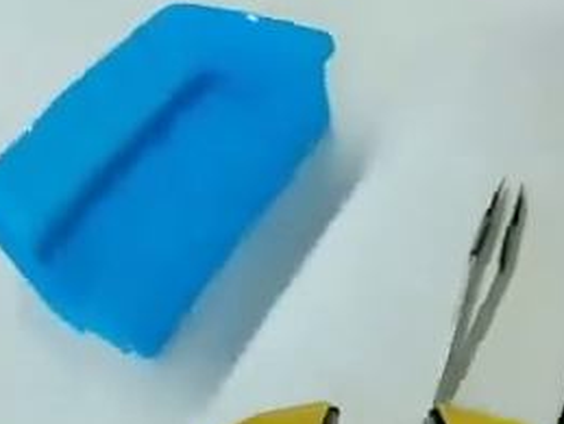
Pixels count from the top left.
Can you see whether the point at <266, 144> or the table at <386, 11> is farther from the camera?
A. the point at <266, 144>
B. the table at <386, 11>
B. the table at <386, 11>
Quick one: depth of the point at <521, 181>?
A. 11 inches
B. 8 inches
B. 8 inches
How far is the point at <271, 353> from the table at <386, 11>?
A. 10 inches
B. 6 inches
A. 10 inches
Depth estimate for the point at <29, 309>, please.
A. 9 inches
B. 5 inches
A. 9 inches
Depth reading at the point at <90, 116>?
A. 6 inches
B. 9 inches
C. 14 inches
B. 9 inches
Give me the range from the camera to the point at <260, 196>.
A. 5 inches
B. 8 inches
B. 8 inches
